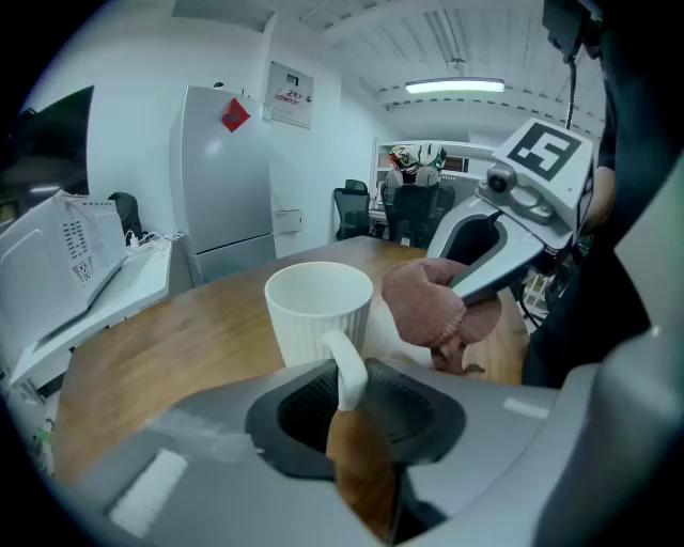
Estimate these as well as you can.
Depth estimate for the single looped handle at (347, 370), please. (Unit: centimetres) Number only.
10

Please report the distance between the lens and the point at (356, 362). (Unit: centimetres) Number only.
10

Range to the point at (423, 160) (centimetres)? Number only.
65

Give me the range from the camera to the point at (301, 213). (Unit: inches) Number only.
59

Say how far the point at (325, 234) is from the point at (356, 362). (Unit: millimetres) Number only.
1826

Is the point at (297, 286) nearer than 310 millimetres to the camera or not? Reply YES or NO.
YES.

